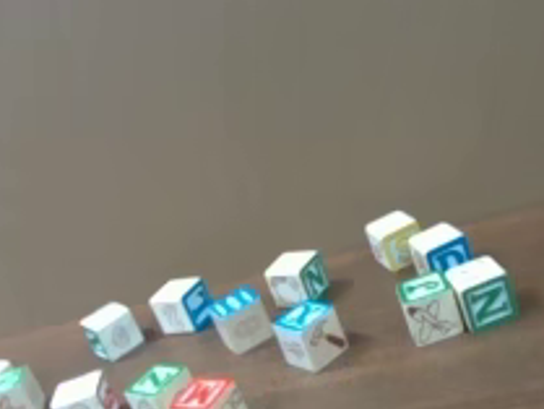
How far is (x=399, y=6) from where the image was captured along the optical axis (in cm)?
57.4

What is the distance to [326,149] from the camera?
62.6 centimetres

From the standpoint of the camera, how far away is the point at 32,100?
0.66m

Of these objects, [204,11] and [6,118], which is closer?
[204,11]

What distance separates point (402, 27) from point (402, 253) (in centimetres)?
15.4

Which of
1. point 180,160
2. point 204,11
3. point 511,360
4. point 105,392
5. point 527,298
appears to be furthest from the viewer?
point 180,160

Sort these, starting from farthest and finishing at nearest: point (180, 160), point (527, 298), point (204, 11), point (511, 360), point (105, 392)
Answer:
point (180, 160) > point (204, 11) > point (105, 392) > point (527, 298) > point (511, 360)

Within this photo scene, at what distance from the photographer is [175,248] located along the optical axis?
68.5cm

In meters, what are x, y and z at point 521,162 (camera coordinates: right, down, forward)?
(0.180, -0.030, 0.597)

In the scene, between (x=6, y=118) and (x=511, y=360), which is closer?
(x=511, y=360)

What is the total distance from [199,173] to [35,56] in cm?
14.5

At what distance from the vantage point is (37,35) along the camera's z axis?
63.6 cm

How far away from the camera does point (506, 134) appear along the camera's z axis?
0.59 metres

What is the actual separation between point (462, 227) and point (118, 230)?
27.3 cm

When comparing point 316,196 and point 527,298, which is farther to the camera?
point 316,196

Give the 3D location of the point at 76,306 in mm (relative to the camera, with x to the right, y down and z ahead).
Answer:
(-163, 87, 729)

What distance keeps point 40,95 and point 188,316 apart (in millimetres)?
202

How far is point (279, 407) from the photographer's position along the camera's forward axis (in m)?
0.48

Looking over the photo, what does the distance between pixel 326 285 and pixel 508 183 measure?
0.15m

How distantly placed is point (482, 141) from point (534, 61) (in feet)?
0.22

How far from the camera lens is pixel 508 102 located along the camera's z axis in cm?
58.3

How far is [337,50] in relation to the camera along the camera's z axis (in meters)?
0.59

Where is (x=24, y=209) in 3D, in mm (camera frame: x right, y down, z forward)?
(-196, 5, 700)
